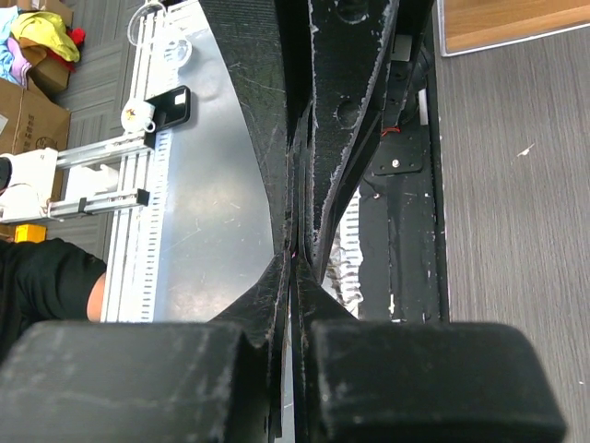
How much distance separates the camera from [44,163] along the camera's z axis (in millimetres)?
754

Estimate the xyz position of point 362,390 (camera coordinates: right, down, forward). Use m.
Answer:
(0.006, 0.015, 0.031)

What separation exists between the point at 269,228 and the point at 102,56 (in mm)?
2209

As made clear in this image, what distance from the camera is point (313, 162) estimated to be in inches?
4.81

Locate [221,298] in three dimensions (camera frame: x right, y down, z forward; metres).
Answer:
(-0.119, 0.123, 0.574)

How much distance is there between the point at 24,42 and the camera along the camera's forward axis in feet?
6.649

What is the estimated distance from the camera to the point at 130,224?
68.8 centimetres

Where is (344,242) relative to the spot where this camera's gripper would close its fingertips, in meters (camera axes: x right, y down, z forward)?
(0.071, 0.012, 0.369)

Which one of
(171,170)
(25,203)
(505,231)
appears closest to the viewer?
(505,231)

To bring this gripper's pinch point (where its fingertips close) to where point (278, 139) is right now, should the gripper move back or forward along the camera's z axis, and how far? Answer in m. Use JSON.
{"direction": "back", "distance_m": 0.028}

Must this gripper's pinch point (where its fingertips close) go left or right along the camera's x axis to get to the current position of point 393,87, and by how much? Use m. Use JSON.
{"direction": "right", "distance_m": 0.039}

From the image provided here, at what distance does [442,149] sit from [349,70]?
1.434ft

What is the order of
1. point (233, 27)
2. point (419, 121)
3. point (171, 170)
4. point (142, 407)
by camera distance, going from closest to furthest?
point (142, 407) < point (233, 27) < point (419, 121) < point (171, 170)

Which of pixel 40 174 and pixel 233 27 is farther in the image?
pixel 40 174

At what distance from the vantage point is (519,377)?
0.104 feet

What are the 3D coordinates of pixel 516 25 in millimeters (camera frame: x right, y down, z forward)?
(293, -260, 475)

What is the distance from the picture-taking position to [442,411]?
0.030m

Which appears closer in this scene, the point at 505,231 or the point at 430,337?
the point at 430,337

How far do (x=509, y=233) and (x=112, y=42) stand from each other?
8.069 feet

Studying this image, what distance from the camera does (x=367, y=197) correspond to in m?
0.515

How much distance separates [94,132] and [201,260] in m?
1.843

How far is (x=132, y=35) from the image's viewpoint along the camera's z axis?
0.792 meters

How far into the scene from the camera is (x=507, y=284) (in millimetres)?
428

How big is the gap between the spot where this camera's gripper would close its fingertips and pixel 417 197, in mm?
382

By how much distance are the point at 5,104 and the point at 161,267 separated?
1.886 m

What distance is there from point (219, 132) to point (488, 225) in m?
0.456

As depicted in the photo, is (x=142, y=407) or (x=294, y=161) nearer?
(x=142, y=407)
